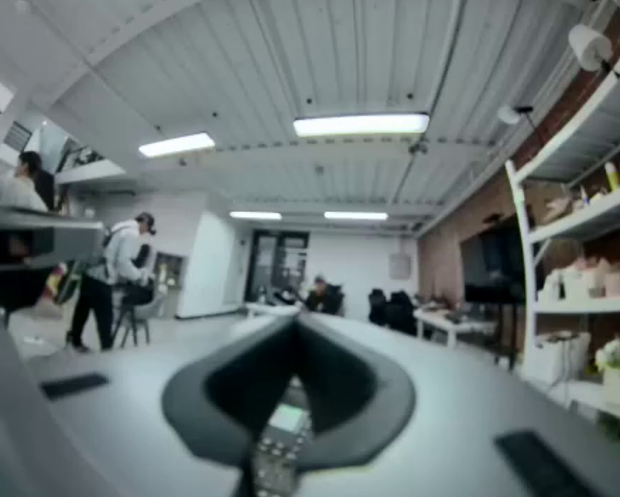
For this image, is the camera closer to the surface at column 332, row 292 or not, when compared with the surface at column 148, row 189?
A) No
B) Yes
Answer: B)
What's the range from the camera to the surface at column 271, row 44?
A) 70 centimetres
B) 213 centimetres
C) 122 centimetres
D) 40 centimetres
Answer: C)
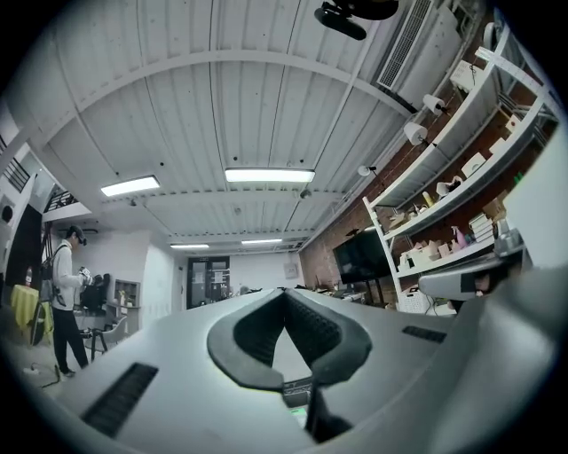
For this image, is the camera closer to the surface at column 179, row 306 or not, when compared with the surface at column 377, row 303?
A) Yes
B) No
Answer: B)
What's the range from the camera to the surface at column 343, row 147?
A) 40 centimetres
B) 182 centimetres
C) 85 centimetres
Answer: B)
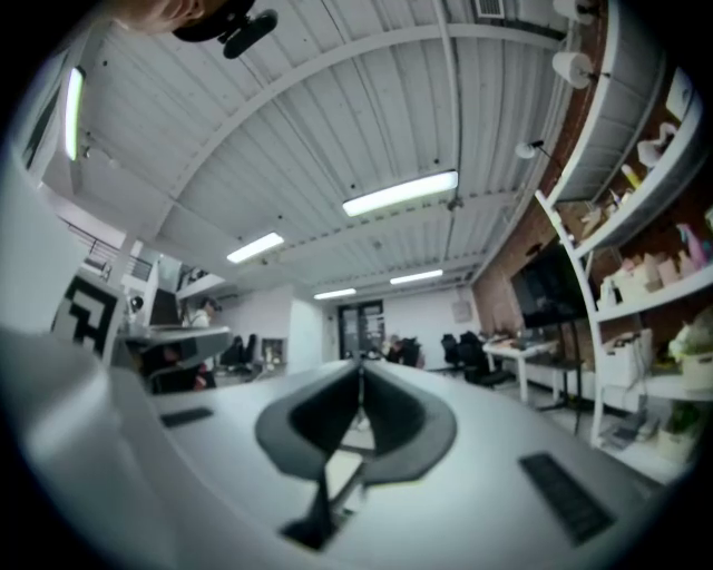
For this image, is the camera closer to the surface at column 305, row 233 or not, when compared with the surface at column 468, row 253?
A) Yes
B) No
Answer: A)
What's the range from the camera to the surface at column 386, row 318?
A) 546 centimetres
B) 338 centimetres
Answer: A)
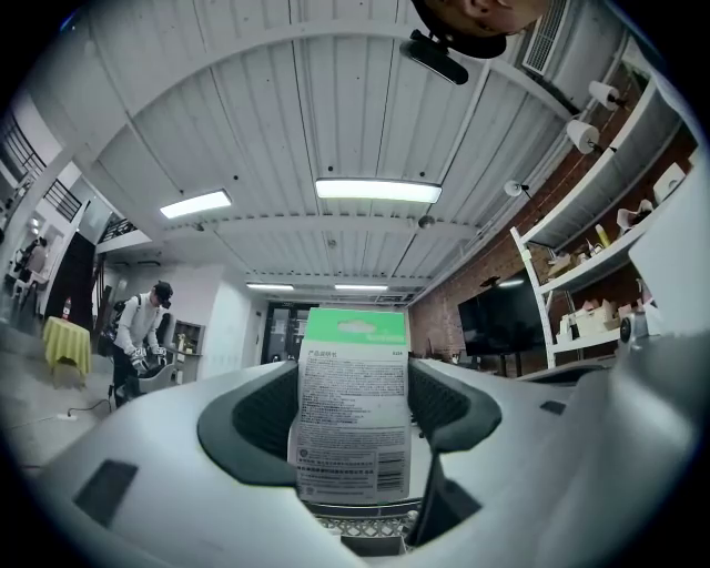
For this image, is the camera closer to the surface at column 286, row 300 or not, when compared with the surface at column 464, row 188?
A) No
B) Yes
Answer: A)
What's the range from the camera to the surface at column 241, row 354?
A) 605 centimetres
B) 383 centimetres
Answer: B)
